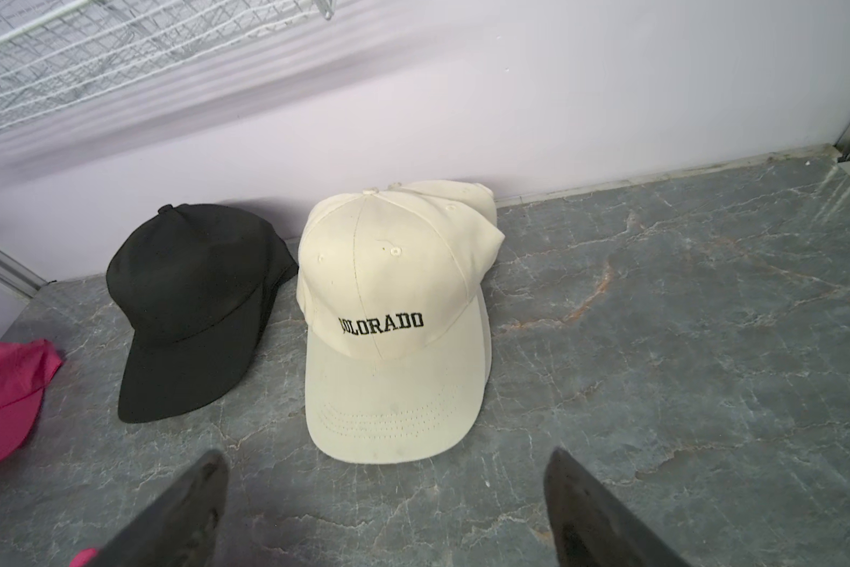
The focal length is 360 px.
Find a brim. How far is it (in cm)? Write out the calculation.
Location: (391, 410)
Edges: (305, 407), (489, 367)
Apparent span = √((489 − 305)² + (407 − 367)²) = 188 px
True span ≈ 17.3 cm
Distance from the camera = focal length × true span / apparent span = 360 × 17.3 / 188 = 33.1 cm
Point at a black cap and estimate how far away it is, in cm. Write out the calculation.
Location: (198, 271)
Edges: (195, 204), (212, 401)
Apparent span = √((212 − 195)² + (401 − 204)²) = 198 px
True span ≈ 20.0 cm
Distance from the camera = focal length × true span / apparent span = 360 × 20.0 / 198 = 36.4 cm
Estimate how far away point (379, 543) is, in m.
0.27
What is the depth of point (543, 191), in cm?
42.1
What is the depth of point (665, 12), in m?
0.30
